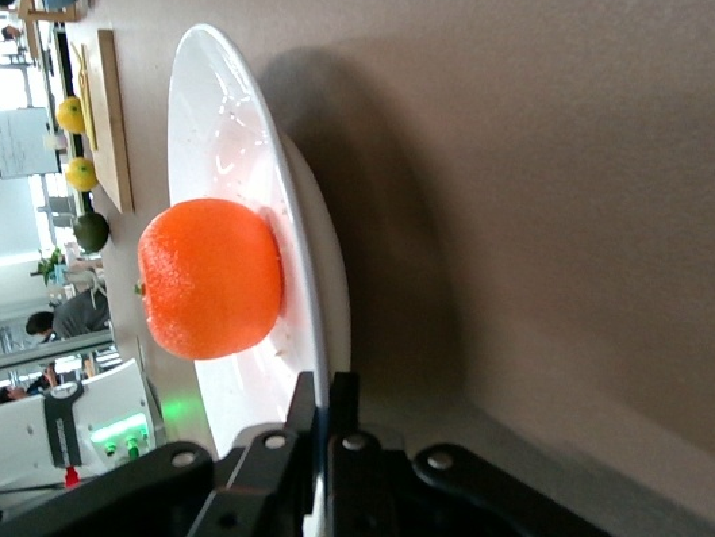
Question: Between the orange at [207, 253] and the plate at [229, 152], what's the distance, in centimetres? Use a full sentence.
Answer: The orange at [207, 253] and the plate at [229, 152] are 6.4 centimetres apart.

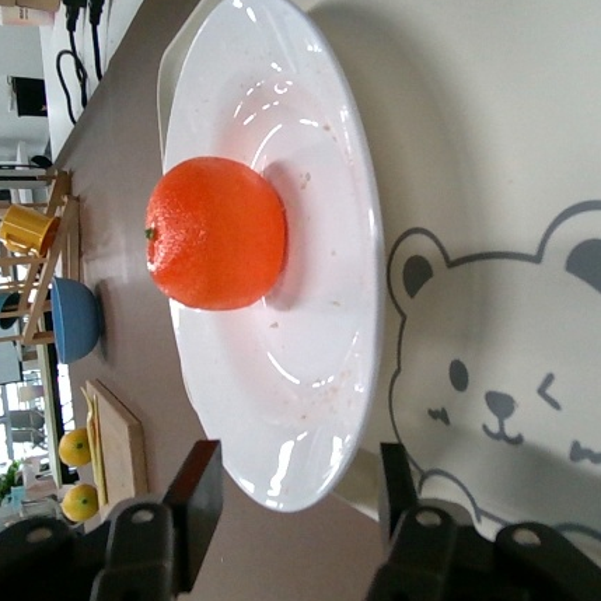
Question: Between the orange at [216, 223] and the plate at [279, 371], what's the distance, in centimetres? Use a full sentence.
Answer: The orange at [216, 223] and the plate at [279, 371] are 8.9 centimetres apart.

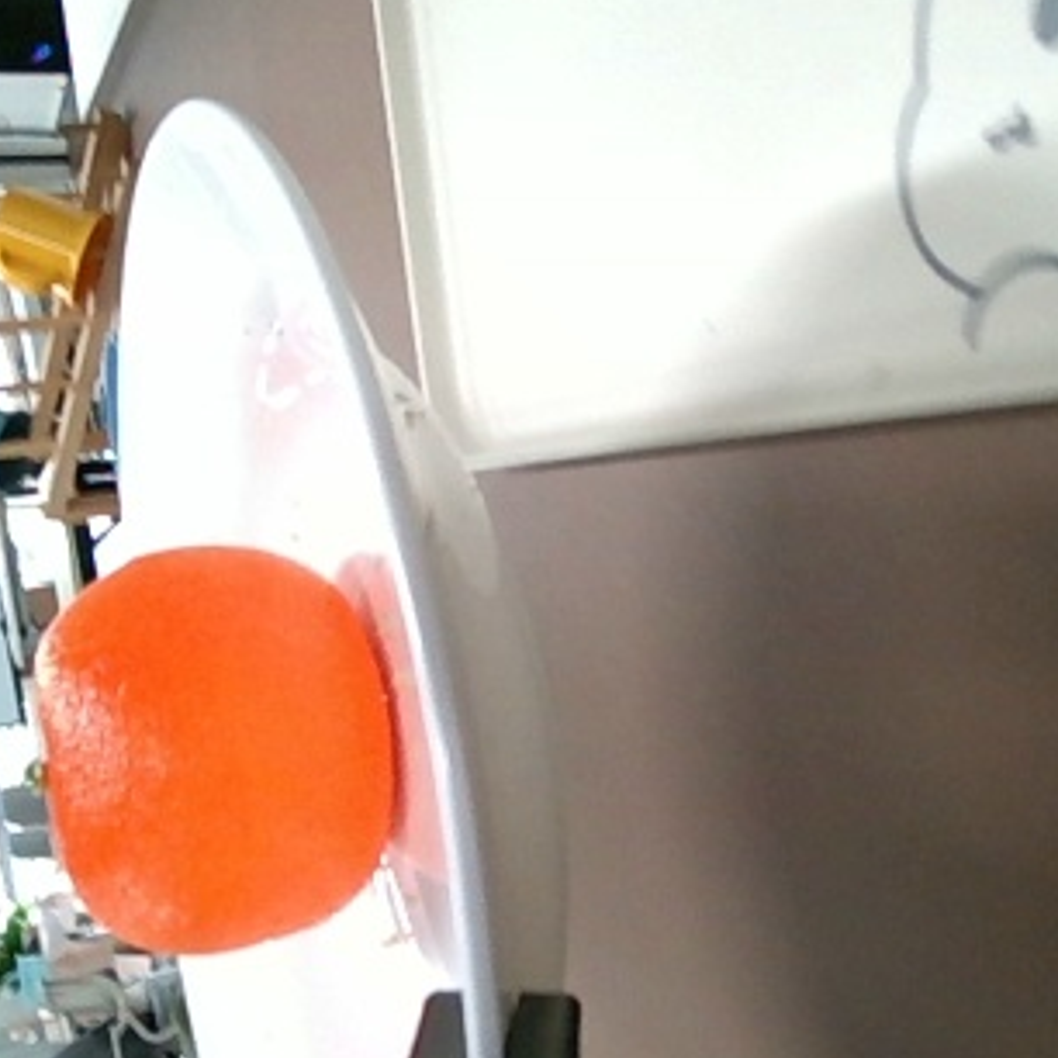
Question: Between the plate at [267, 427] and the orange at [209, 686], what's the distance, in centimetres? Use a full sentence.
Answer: The plate at [267, 427] and the orange at [209, 686] are 5.8 centimetres apart.

